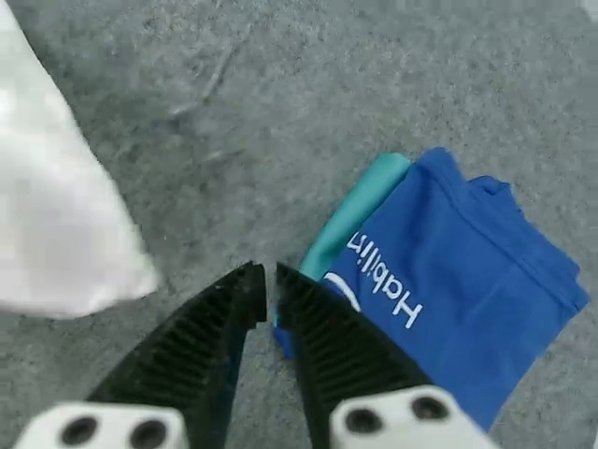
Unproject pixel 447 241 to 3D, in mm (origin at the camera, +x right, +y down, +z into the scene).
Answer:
(104, 15, 289)

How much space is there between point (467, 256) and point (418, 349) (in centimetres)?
7.2

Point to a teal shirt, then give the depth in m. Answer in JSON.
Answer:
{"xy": [360, 219], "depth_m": 0.279}

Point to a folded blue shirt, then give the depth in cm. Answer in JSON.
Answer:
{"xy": [448, 281], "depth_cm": 29.2}

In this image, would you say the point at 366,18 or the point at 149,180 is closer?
the point at 149,180

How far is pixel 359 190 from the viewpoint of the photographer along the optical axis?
0.286m

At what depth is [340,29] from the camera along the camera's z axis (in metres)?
0.292

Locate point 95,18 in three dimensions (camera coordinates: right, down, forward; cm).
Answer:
(-10.7, -10.9, 23.1)

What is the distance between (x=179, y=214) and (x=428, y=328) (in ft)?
0.588

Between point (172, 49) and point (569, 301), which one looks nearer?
point (172, 49)

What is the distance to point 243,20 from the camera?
0.263 metres

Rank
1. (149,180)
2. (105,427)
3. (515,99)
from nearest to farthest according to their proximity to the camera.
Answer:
(105,427) → (149,180) → (515,99)

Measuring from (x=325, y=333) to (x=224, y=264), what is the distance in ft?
0.544

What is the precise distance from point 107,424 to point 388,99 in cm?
28.5

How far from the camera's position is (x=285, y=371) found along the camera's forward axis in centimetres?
28.0

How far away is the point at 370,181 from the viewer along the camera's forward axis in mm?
287

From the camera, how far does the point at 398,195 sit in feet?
0.912

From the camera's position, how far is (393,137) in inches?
12.30

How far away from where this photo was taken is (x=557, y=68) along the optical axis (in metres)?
0.391
